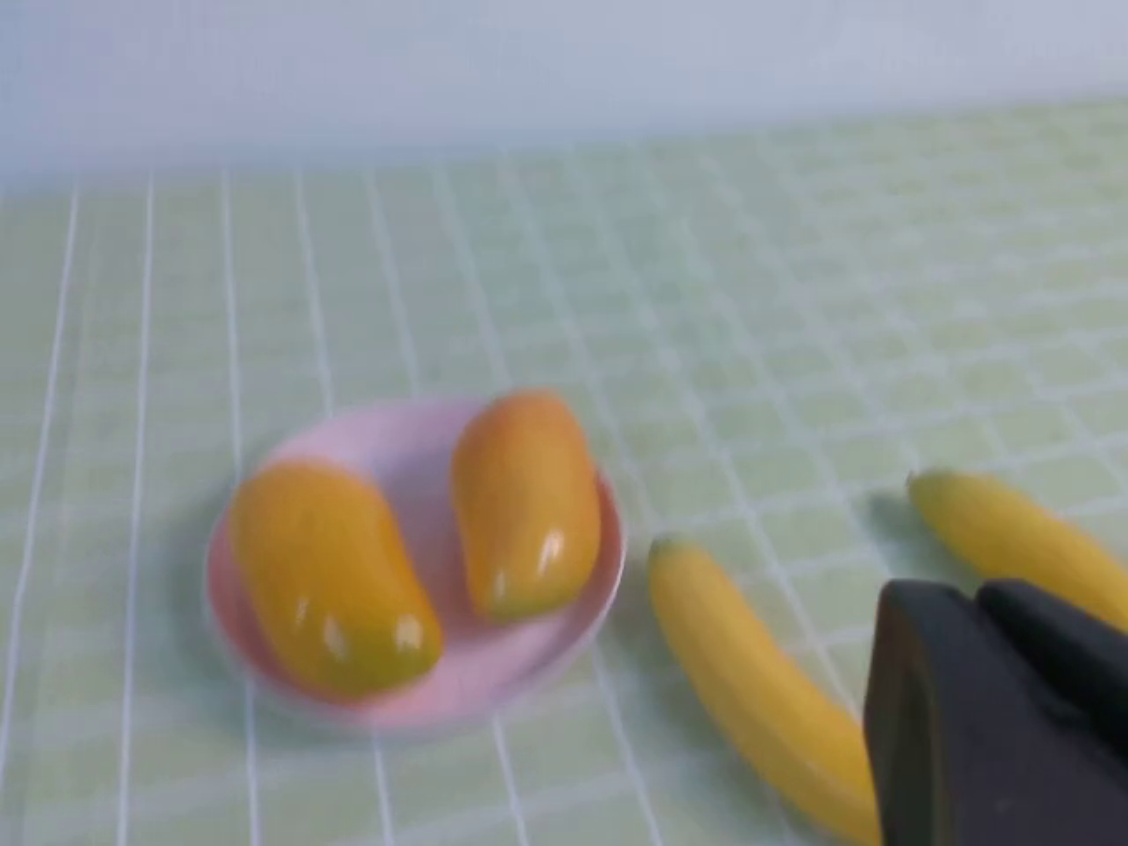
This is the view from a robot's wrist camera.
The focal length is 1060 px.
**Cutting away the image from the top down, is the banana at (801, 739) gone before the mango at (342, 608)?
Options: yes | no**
no

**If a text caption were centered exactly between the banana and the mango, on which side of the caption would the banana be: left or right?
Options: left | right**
right

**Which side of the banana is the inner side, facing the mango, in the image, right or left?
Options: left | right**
left

